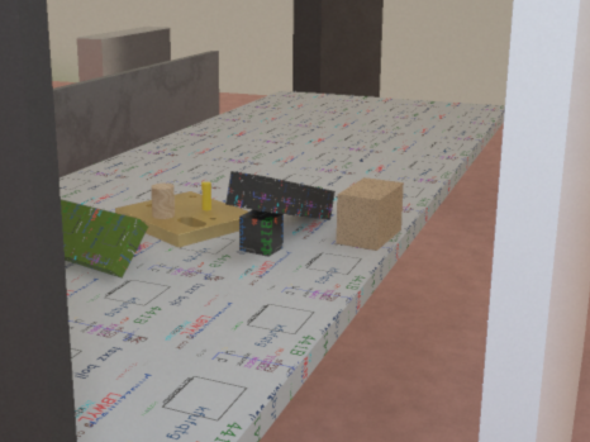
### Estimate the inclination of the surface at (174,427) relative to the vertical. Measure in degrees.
90

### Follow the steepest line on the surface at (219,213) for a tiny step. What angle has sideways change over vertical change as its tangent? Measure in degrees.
90

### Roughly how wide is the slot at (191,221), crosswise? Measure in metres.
0.03

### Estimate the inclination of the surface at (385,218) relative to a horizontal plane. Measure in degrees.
90

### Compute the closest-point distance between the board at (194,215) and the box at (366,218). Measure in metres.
0.13

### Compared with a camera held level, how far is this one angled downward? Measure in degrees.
18

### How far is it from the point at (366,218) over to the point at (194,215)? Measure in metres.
0.24

